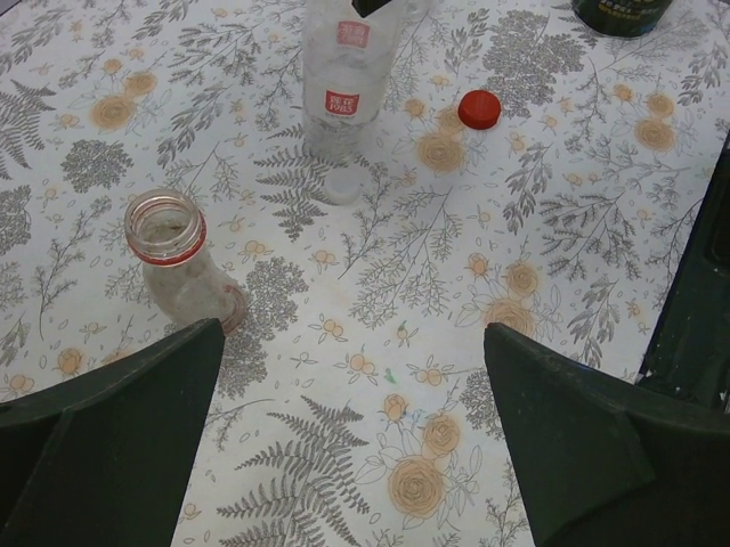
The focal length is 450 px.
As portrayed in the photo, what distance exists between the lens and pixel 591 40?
1.586 ft

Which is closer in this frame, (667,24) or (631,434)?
(631,434)

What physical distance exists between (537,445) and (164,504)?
9.2cm

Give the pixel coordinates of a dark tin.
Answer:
(622, 11)

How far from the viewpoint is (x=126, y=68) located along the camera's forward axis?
1.455 ft

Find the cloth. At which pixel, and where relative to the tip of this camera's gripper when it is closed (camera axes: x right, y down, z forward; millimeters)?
[422, 251], offset (59, -41, 236)

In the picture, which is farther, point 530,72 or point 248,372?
point 530,72

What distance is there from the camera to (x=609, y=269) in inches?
15.24

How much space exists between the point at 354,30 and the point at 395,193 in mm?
149

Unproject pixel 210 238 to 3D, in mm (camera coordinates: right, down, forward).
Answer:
(-124, -33, 382)

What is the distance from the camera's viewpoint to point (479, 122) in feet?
1.405

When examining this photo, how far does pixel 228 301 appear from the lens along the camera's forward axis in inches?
11.64

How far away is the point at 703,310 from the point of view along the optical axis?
0.381 metres

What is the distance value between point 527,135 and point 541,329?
196mm

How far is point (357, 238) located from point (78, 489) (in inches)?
12.75

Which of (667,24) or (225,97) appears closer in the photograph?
(225,97)

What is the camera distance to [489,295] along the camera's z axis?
1.226ft

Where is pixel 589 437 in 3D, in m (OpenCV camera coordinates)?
(0.044, 0.030, 0.083)

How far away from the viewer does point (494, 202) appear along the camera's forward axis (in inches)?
15.97
